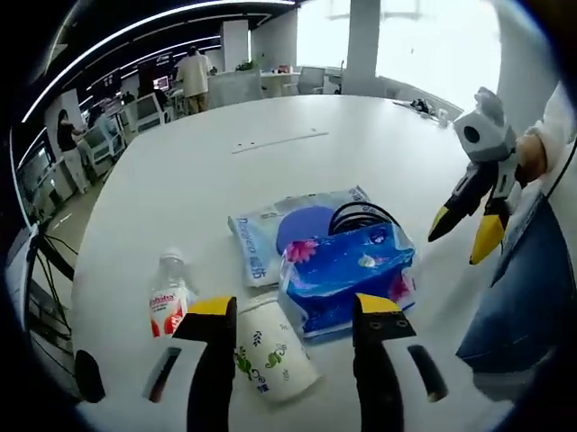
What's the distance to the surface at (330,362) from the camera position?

The surface at (330,362) sits 14.9 cm from the camera.

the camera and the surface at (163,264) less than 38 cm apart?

yes

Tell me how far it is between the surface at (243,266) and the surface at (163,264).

The distance of the surface at (243,266) from the surface at (163,264) is about 10.3 cm.

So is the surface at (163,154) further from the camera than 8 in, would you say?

yes

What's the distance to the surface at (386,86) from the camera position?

In camera coordinates, the surface at (386,86) has a depth of 200.2 cm.

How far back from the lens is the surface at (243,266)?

The camera is separated from the surface at (243,266) by 23.0 cm.

